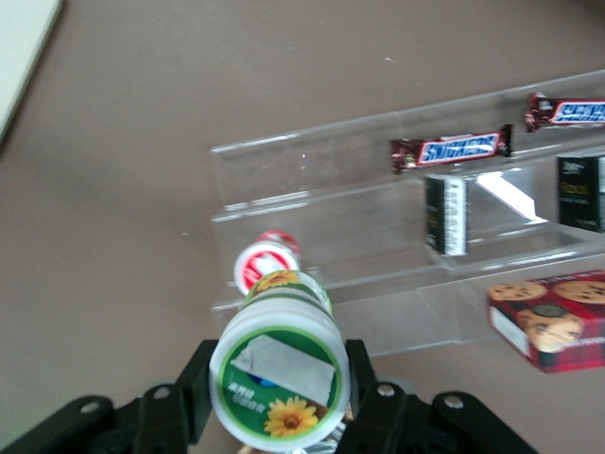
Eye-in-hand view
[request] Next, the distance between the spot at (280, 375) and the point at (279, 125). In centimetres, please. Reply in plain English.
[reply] Roughly 38.7 centimeters.
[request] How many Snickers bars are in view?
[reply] There are two Snickers bars in view.
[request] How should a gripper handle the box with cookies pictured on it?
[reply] Grip it gently by its sides so the carton isn't crushed and the contents don't break.
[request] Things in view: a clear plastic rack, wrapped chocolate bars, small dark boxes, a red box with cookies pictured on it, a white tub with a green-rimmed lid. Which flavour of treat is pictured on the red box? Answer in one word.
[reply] Cookies
